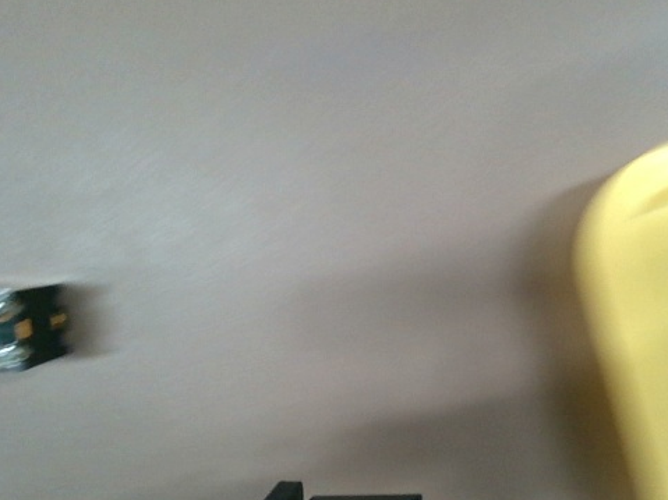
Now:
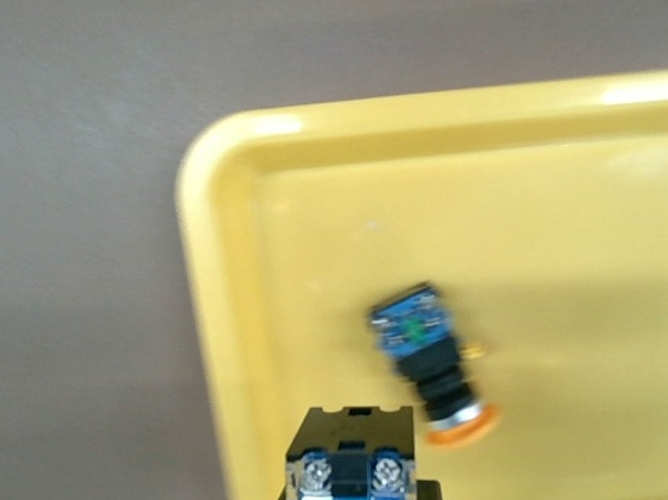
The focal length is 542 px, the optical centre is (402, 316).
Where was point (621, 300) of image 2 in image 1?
out of view
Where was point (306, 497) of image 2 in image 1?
moved
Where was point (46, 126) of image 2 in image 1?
[374, 223]
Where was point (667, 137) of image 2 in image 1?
out of view
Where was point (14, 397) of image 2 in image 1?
out of view
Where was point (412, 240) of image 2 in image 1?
out of view
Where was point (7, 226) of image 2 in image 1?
[343, 344]
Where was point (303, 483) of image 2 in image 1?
moved
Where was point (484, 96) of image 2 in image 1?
out of view
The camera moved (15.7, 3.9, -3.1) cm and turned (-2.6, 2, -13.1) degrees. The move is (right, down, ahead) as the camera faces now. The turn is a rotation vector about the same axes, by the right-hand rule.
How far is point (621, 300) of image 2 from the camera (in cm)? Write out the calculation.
Same point in image 1: out of view, so can't triangulate
Depth by eye ≈ 27.6 cm
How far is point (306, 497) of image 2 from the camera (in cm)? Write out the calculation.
Same point in image 1: it moved, so can't triangulate
Depth by eye ≈ 11.9 cm
